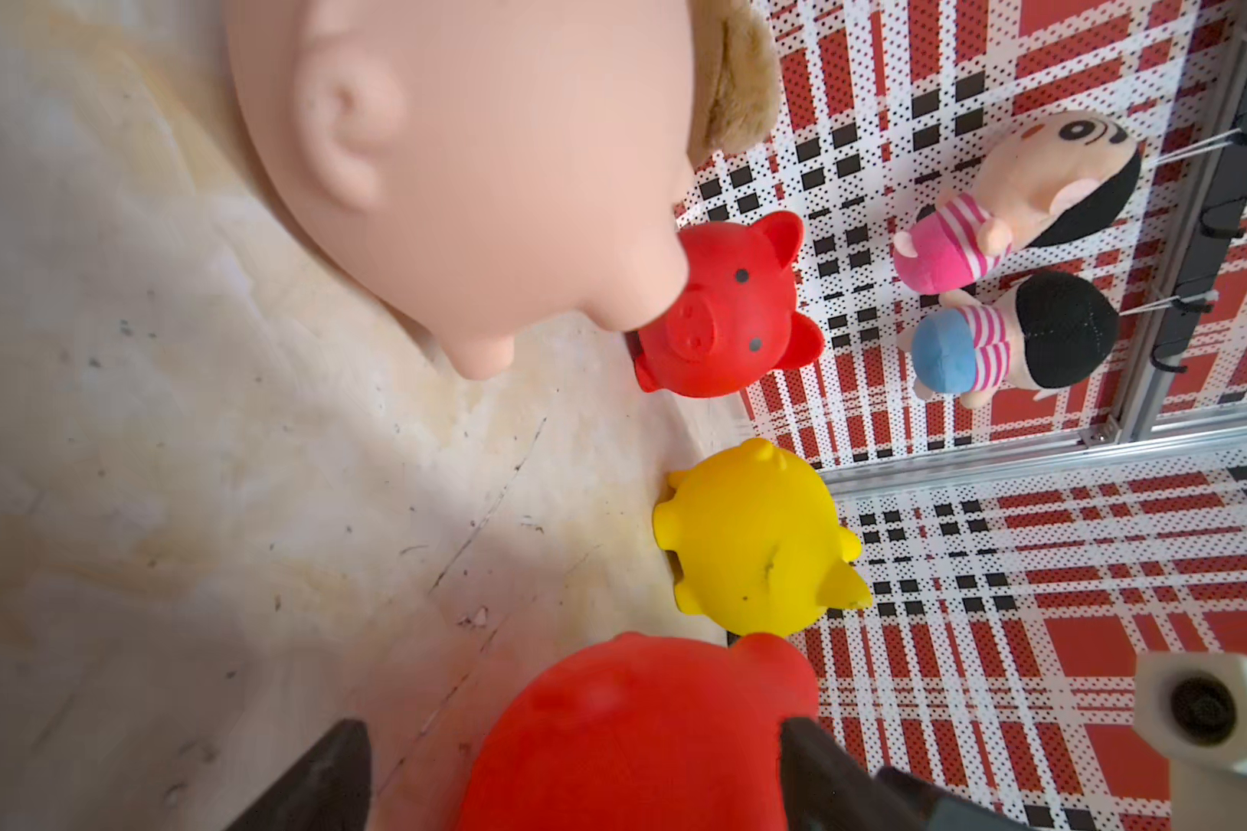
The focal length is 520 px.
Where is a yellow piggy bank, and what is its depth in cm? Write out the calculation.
Location: (750, 528)
Edges: (682, 569), (836, 513)
Apparent size = sqrt((836 - 682)^2 + (569 - 513)^2) = 164 px
Actual size: about 9.6 cm
Distance from the camera = focal length * actual size / apparent size = 520 * 9.6 / 164 = 30.4 cm
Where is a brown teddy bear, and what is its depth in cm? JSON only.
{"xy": [734, 106], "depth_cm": 25.8}
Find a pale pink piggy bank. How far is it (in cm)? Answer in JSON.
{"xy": [469, 135], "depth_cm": 8.8}
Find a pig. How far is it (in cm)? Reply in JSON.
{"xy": [734, 330], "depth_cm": 29.2}
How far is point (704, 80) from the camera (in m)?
0.257
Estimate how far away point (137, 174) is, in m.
0.103
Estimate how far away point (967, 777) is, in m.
0.610
